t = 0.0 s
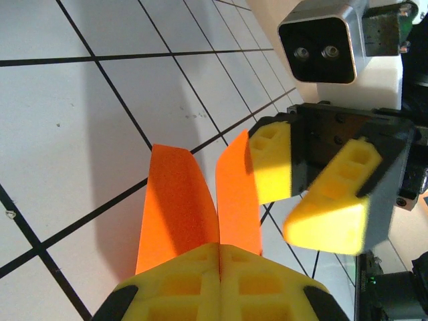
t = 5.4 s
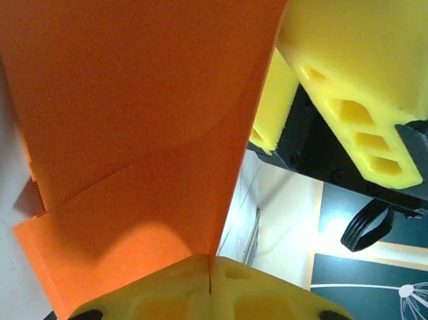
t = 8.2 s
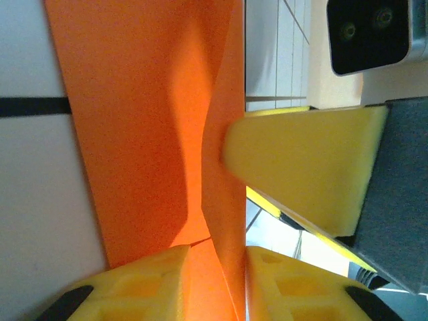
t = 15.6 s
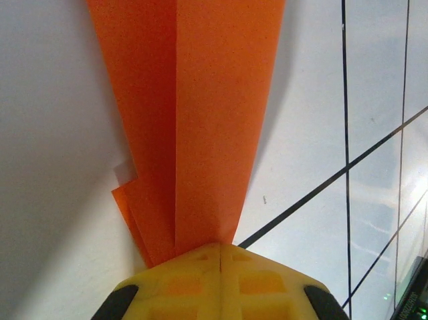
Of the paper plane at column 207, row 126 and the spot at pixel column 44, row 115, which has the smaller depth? The spot at pixel column 44, row 115.
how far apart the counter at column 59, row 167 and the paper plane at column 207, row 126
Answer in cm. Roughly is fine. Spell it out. Four centimetres.
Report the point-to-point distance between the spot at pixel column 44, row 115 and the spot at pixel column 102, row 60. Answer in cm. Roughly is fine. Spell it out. Two centimetres.
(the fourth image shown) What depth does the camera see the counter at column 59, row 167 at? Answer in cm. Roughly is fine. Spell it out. Six centimetres.
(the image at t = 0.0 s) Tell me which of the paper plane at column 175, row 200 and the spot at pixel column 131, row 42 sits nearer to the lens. The paper plane at column 175, row 200.
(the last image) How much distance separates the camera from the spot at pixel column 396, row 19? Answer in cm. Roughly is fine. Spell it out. Eighteen centimetres.
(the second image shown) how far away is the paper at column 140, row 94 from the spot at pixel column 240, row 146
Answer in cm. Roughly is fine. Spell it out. Three centimetres.
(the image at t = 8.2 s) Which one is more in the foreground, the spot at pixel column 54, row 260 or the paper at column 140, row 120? The spot at pixel column 54, row 260.
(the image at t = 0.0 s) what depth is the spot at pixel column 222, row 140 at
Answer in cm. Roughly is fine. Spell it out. Twenty-nine centimetres.
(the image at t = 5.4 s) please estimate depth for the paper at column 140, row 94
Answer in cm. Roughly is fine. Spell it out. Nine centimetres.
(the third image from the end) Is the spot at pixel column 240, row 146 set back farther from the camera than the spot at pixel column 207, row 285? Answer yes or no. Yes.
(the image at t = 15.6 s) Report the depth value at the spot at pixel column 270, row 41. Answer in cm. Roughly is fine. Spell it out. Ten centimetres.
